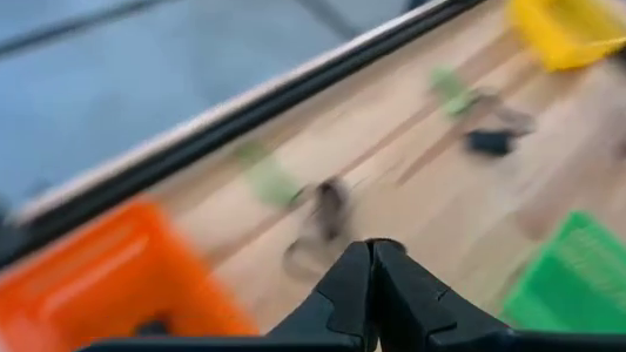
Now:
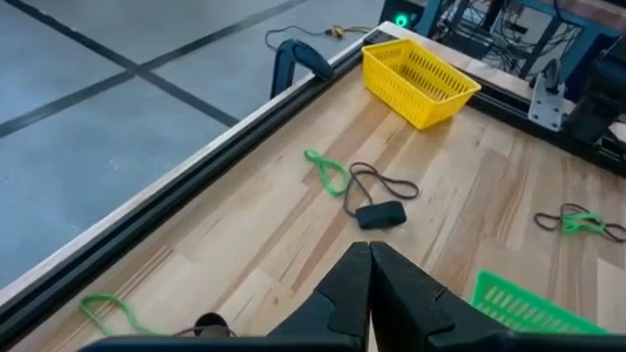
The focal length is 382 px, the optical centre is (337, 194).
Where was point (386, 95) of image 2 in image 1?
[526, 29]
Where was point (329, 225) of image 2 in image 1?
[438, 140]
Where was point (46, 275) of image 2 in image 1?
[217, 119]
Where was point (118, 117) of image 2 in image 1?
[245, 7]
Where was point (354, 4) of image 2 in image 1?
out of view
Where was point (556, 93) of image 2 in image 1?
out of view
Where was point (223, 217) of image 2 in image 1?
[351, 109]
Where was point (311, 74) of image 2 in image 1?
out of view
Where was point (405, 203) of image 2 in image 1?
[516, 138]
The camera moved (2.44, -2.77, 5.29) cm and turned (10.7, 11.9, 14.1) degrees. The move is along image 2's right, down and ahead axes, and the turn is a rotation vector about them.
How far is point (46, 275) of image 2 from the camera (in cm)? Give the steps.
Match in image 1: (217, 119)
Lens distortion: small
With the camera's turn undone = (217, 119) rotated by (-10.7, -11.9, -14.1) degrees = (118, 231)
Disparity in x = 118 - 46 = 72 px
Pixels from centre = 118 - 337 = -219 px
Depth = (focal length * move right - pixels from centre * move ahead) / disparity = (382 * 2.44 - (-219) * 5.29) / 72 = (932.08 - (-1158.51)) / 72 = 2090.59 / 72 = 29.0 cm
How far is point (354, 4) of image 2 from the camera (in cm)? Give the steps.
Match in image 1: out of view, so can't triangulate
Depth ≈ 321.6 cm
